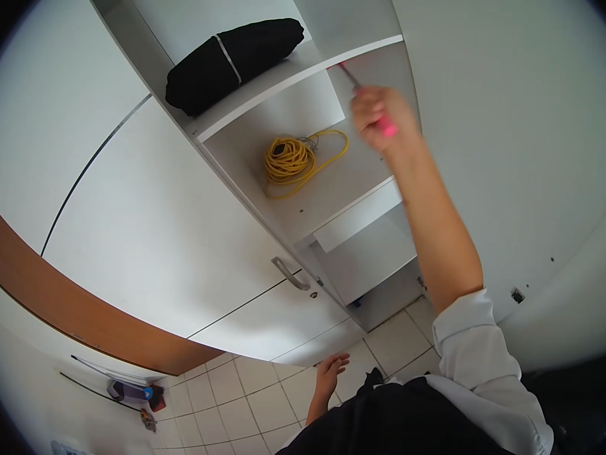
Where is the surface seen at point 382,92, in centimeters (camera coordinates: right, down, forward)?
(8.9, -15.5, 22.2)

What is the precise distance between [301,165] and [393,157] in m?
0.447

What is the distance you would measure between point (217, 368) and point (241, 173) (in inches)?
61.73

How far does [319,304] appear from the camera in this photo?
2.251ft

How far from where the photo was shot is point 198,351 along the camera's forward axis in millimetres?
1427

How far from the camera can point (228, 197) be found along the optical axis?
336mm

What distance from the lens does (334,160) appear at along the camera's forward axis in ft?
2.139

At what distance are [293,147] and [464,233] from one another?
20.94 inches

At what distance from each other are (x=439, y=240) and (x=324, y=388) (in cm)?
40.3

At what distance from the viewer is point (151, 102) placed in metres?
0.207

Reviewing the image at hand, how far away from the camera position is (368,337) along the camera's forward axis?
4.018ft

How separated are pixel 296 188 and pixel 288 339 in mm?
541

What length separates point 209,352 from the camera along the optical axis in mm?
1486

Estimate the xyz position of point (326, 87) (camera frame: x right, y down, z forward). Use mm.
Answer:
(77, -491, 706)

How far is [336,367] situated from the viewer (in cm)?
45.1

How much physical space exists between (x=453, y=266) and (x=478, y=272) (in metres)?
0.044

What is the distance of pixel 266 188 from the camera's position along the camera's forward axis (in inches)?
27.61

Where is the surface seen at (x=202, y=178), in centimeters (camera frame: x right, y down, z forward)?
(-14.2, -6.8, 30.3)
